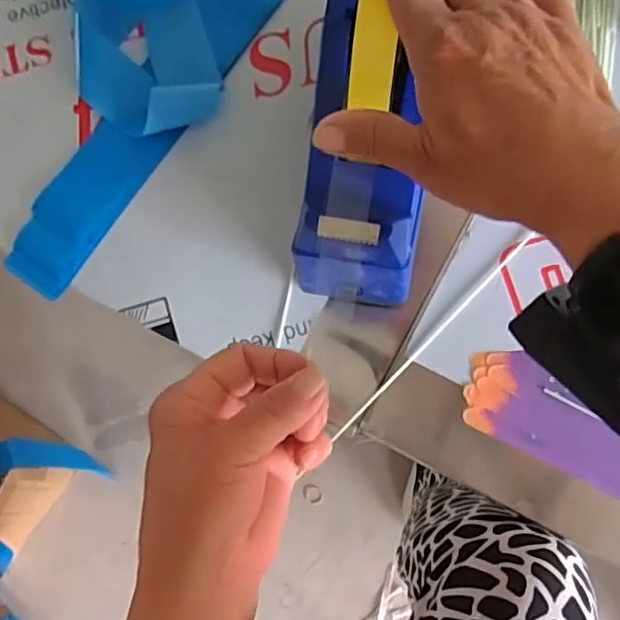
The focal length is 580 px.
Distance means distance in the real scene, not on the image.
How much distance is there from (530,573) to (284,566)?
0.530m

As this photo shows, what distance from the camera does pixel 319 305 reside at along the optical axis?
0.396 meters

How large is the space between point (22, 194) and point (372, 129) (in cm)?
28.1

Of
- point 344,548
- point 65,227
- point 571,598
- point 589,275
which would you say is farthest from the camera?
point 344,548

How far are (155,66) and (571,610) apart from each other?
441mm

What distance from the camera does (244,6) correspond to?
0.452m

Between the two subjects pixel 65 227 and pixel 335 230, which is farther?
pixel 65 227

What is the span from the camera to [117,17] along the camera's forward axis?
448 mm

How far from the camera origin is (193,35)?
1.454 ft

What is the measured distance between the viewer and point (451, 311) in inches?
15.10

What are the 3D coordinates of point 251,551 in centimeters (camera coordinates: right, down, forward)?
(-2.5, 10.6, 24.4)

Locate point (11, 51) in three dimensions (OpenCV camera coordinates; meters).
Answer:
(-0.207, -0.176, 0.465)

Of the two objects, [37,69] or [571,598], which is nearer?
[571,598]

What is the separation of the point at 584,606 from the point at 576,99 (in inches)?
10.59

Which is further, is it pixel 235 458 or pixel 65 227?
pixel 65 227

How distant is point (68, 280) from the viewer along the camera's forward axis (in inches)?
16.49

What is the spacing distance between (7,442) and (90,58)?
0.470 meters

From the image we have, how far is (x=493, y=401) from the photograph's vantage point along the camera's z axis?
36.4 centimetres

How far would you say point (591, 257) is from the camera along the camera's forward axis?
201 mm

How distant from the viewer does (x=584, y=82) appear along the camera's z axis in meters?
0.235

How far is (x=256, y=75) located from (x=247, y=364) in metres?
0.250

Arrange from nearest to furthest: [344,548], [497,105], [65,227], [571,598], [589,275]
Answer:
1. [589,275]
2. [497,105]
3. [571,598]
4. [65,227]
5. [344,548]

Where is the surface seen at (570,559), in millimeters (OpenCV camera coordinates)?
(158, 151, 321)
